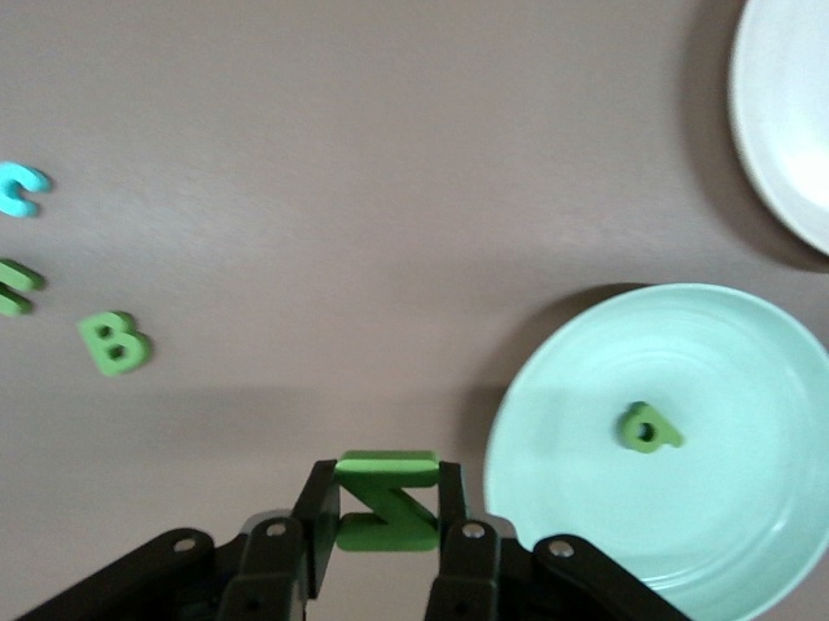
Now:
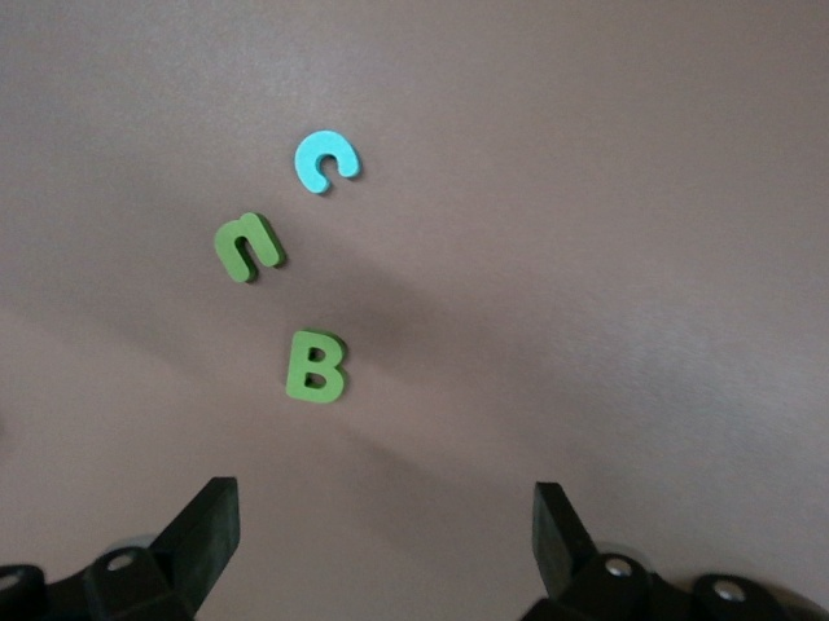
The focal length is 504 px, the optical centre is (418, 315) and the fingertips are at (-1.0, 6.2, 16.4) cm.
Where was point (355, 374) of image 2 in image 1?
[150, 332]
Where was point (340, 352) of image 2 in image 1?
[121, 320]
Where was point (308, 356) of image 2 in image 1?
[99, 336]
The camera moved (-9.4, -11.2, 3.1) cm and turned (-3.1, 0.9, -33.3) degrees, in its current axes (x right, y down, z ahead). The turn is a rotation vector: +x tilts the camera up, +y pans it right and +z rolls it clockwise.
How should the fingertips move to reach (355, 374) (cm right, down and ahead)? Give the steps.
Match in image 1: (150, 332)
Lens distortion: small
Corrected for the turn = (150, 332) rotated by (3.1, -0.9, 33.3) degrees = (181, 152)
Shift in y = 152 − 374 = -222 px
Pixels from centre = 152 − 315 = -163 px
Depth = (focal length × move down − pixels from centre × move ahead) ÷ shift = (504 × (-11.2) − (-163) × 3.1) ÷ (-222) = (-5644.8 − (-505.3)) ÷ (-222) = -5139.5 ÷ (-222) = 23.2 cm
Right of the camera = (x − centre x) × depth ÷ focal length = (355 − 418) × 23.2 ÷ 504 = -2.9 cm
Down from the camera = (y − centre y) × depth ÷ focal length = (374 − 315) × 23.2 ÷ 504 = 2.7 cm
From the fingertips = (right, down, depth) − fingertips = (-2.9, 2.7, 23.2) − (-1.0, 6.2, 16.4) = (-1.9, -3.5, 6.8) cm
Between the fingers? no
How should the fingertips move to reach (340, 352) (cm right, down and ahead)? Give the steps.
Match in image 1: (121, 320)
Lens distortion: small
Corrected for the turn = (121, 320) rotated by (3.1, -0.9, 33.3) degrees = (162, 125)
Shift in y = 125 − 352 = -227 px
Pixels from centre = 125 − 315 = -190 px
Depth = (focal length × move down − pixels from centre × move ahead) ÷ shift = (504 × (-11.2) − (-190) × 3.1) ÷ (-227) = (-5644.8 − (-589)) ÷ (-227) = -5055.8 ÷ (-227) = 22.3 cm
Right of the camera = (x − centre x) × depth ÷ focal length = (340 − 418) × 22.3 ÷ 504 = -3.5 cm
Down from the camera = (y − centre y) × depth ÷ focal length = (352 − 315) × 22.3 ÷ 504 = 1.6 cm
From the fingertips = (right, down, depth) − fingertips = (-3.5, 1.6, 22.3) − (-1.0, 6.2, 16.4) = (-2.5, -4.6, 5.9) cm
Between the fingers? no
